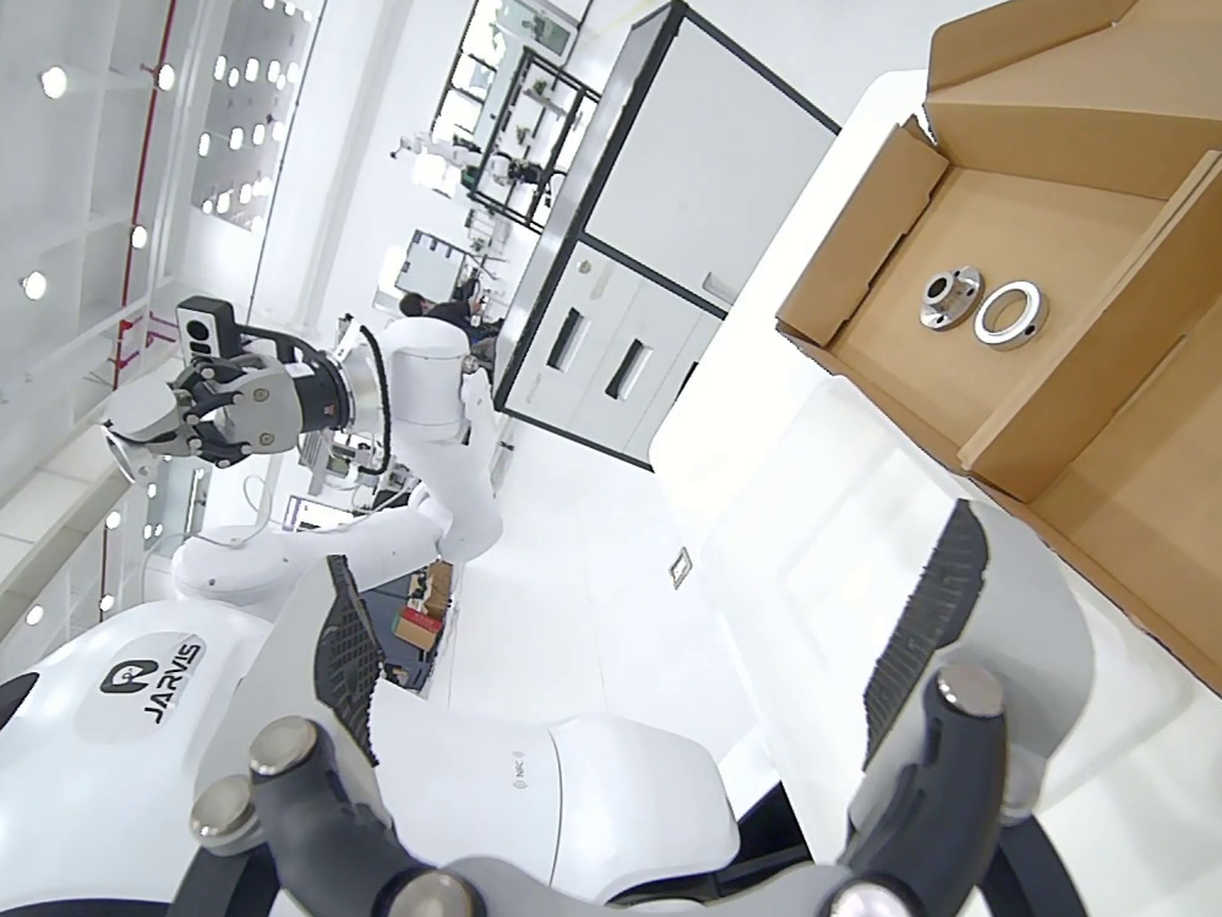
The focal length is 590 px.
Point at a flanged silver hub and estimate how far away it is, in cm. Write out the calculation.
Position in the image: (952, 298)
Opposite edges: (928, 327), (969, 267)
Size in the image = √((969 - 928)² + (327 - 267)²) = 73 px
Real size ≈ 5.7 cm
Distance = focal length · real size / size in the image = 590 · 5.7 / 73 = 46.1 cm
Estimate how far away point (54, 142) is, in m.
3.766
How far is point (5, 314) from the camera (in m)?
3.912
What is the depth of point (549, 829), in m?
0.506
